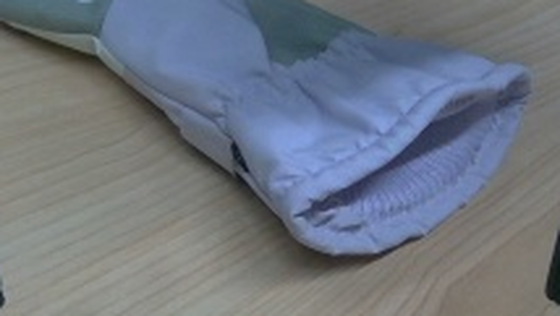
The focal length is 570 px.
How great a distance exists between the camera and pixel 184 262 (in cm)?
16.7

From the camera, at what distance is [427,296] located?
0.167m

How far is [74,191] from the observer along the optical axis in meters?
0.186

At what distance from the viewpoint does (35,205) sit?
180 mm

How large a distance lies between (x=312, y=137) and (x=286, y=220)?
2.8cm

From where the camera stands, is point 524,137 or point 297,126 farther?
point 524,137

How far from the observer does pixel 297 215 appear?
0.515ft

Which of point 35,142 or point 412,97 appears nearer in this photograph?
point 412,97

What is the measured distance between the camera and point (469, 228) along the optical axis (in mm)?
192

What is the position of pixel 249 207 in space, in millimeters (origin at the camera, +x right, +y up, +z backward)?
(-11, -17, -190)

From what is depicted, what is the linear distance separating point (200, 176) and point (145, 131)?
0.115 ft

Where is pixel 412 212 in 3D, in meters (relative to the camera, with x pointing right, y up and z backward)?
(0.041, -0.017, -0.185)

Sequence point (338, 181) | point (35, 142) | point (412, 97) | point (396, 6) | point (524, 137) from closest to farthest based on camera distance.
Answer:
1. point (338, 181)
2. point (412, 97)
3. point (35, 142)
4. point (524, 137)
5. point (396, 6)

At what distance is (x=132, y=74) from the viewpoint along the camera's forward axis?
21.2 centimetres

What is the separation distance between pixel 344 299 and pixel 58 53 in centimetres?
18.2

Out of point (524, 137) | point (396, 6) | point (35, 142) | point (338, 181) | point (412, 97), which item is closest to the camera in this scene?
point (338, 181)

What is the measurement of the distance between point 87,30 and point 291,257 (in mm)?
135

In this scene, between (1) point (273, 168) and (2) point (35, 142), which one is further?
(2) point (35, 142)

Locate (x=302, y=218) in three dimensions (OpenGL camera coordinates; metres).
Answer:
(0.006, -0.017, -0.160)

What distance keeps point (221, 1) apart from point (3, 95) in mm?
100

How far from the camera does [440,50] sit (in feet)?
0.658

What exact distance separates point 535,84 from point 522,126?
4.0 centimetres

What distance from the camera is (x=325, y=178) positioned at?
158 millimetres
